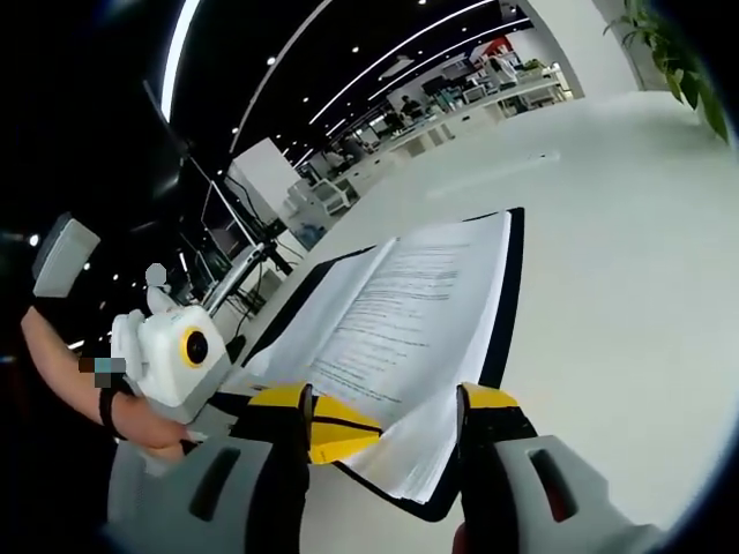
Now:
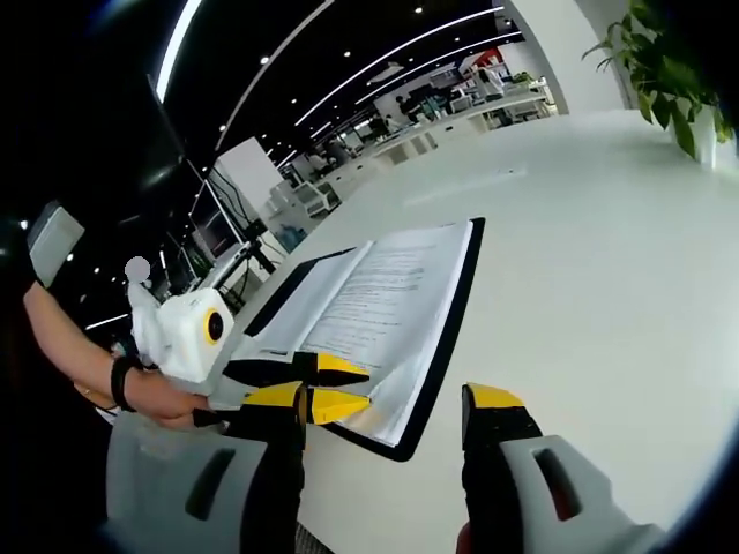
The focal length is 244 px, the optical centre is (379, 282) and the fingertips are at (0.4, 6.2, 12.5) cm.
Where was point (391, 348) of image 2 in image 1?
[415, 377]
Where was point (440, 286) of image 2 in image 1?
[478, 296]
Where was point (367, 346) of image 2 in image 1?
[385, 371]
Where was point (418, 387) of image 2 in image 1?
[453, 436]
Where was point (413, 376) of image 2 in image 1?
[444, 420]
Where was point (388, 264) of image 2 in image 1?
[414, 265]
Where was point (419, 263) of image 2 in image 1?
[451, 265]
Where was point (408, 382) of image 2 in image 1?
[435, 427]
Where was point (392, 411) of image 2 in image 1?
[416, 459]
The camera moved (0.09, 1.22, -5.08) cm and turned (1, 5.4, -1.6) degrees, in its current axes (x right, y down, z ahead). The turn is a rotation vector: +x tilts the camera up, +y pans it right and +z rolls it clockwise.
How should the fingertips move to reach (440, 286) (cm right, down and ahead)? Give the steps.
In image 1: (478, 296)
Lens distortion: small
Without the rotation = (478, 296) rotated by (-1, -5.4, 1.6) degrees = (452, 302)
Shift in y = 302 - 286 = 16 px
Pixels from centre = 302 - 282 = 20 px
Depth = (focal length × move down - pixels from centre × move ahead) / shift = (244 × 1.22 - 20 × (-5.08)) / 16 = (297.68 - (-101.6)) / 16 = 399.28 / 16 = 25.0 cm
Right of the camera ≈ 6.4 cm
Down from the camera ≈ 0.4 cm
Offset = (right, down, depth) - fingertips = (6.4, 0.4, 25.0) - (0.4, 6.2, 12.5) = (6.0, -5.8, 12.5) cm
If I closed now, would that point be between the fingertips? no
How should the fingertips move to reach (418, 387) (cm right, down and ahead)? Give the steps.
In image 1: (453, 436)
Lens distortion: too large to triangulate
Depth by eye ≈ 17.6 cm
Right of the camera ≈ 3.1 cm
Down from the camera ≈ 8.2 cm
Offset = (right, down, depth) - fingertips = (3.1, 8.2, 17.6) - (0.4, 6.2, 12.5) = (2.7, 2.0, 5.1) cm
If I closed now, would that point be between the fingertips? no
